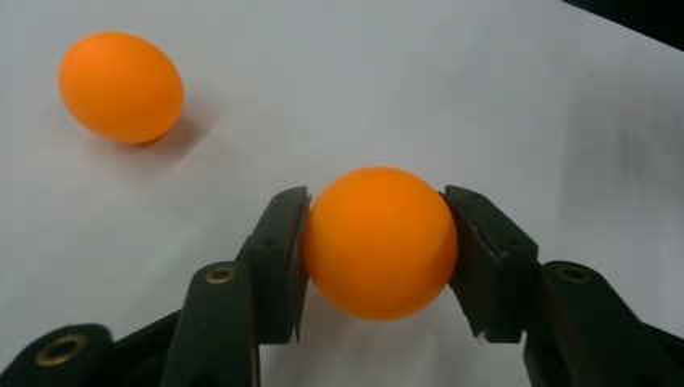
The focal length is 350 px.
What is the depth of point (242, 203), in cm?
13.7
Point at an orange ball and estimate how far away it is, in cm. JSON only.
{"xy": [381, 239], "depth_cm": 6.9}
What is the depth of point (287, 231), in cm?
7.2
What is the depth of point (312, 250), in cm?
7.6
